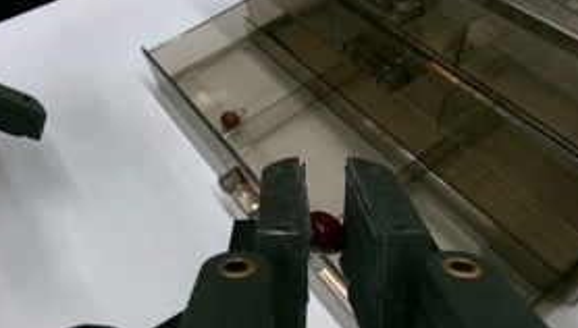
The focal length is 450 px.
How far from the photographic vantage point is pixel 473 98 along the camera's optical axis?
6.55 inches

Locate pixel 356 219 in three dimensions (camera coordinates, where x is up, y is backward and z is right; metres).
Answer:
(-0.011, -0.088, 0.013)

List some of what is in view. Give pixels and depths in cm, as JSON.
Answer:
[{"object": "small dark red ball", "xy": [323, 229], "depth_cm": 9.5}]

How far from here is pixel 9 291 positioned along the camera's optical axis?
20.5cm

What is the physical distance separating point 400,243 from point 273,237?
20 millimetres

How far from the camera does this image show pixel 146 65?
29.4 cm

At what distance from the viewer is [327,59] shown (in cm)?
26.3

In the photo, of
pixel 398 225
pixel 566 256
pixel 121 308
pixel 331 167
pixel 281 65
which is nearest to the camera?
pixel 398 225

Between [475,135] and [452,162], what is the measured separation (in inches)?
0.88

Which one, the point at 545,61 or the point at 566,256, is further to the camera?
the point at 566,256

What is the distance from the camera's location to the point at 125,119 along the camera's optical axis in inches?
10.47

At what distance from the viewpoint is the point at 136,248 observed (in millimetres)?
213

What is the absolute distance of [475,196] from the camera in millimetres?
193

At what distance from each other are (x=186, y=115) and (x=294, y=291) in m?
0.192

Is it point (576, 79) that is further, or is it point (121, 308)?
point (121, 308)

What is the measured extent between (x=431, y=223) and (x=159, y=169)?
0.141 metres

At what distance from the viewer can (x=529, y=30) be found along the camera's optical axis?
0.135 metres

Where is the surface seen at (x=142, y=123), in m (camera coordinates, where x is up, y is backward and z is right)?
(0.024, -0.262, -0.085)
